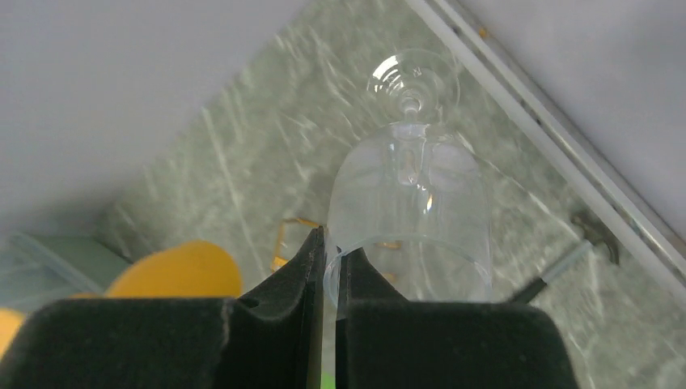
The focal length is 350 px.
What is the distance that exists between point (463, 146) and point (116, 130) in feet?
1.57

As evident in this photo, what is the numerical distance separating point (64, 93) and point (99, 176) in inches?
7.20

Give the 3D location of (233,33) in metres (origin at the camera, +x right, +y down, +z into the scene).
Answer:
(-0.157, -0.216, 0.474)

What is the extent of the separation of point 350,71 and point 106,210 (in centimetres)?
49.6

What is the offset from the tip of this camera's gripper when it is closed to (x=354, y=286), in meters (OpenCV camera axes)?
(0.007, 0.004, -0.064)

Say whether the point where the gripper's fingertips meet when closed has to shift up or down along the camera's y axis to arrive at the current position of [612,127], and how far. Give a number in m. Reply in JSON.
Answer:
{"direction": "up", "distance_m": 0.085}

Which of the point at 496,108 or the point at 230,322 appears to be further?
the point at 496,108

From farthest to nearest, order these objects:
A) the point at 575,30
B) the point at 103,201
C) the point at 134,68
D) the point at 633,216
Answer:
the point at 103,201 > the point at 134,68 > the point at 633,216 > the point at 575,30

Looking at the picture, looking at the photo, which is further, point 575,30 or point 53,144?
point 53,144

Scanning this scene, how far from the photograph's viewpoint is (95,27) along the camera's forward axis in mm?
361

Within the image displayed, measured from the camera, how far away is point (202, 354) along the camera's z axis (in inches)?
1.18

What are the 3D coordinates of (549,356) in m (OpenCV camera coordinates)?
(0.017, 0.014, 0.030)

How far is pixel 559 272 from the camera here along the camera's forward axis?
398 millimetres

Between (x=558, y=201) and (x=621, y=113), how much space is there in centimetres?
11.5

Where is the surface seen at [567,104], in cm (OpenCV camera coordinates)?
(24.9, -10.1, 39.6)

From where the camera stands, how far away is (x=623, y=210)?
15.19 inches

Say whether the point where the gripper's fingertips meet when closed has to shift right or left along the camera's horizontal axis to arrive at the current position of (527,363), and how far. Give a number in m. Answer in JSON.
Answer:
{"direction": "right", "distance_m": 0.021}

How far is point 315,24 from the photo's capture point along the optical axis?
501 mm

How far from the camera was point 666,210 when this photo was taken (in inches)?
14.40

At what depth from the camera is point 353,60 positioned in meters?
0.48

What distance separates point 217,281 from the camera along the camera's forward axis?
11.73 inches

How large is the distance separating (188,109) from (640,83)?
21.84 inches

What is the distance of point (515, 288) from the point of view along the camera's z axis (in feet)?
1.36

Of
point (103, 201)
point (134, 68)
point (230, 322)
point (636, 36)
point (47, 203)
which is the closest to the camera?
point (230, 322)

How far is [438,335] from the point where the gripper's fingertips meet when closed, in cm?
11.9

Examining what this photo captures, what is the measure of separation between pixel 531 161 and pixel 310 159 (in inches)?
11.23

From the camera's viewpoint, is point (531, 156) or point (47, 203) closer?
point (531, 156)
